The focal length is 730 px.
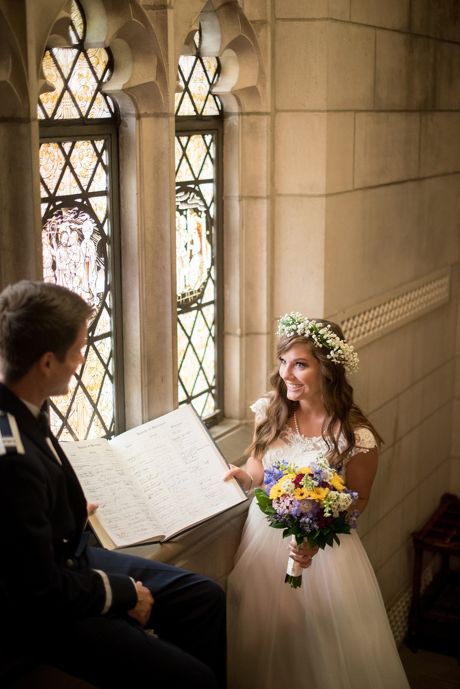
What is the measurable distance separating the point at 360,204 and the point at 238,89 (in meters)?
0.88

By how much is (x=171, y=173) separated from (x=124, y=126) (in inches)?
9.7

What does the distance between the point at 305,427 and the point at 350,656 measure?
0.88 meters

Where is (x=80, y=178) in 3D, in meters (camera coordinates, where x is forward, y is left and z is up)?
(2.63, 0.54, 0.60)

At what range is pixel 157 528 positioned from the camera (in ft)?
8.12

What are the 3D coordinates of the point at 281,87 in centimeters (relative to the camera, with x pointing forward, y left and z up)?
(331, -23, 116)

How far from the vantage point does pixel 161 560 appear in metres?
2.44

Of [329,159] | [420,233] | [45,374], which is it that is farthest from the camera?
[420,233]

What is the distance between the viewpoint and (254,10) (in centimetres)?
311

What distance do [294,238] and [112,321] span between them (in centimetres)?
103

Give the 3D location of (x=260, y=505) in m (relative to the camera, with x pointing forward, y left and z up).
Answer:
(2.56, -0.11, -0.56)

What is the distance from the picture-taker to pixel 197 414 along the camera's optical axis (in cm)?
280

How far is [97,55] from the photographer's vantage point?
2602 millimetres

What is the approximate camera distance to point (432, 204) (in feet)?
15.0

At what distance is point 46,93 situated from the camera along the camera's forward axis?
239 centimetres

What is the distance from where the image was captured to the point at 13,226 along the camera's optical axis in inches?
87.9

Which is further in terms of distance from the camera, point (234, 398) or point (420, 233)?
point (420, 233)

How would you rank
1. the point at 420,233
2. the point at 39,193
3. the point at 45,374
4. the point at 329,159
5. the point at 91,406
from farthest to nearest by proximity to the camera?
the point at 420,233, the point at 329,159, the point at 91,406, the point at 39,193, the point at 45,374

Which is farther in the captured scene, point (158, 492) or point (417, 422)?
point (417, 422)

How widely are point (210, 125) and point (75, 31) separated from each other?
0.93m

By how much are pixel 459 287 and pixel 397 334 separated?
47.0 inches

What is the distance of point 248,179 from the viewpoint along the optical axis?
338 centimetres

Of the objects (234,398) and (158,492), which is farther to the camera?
(234,398)
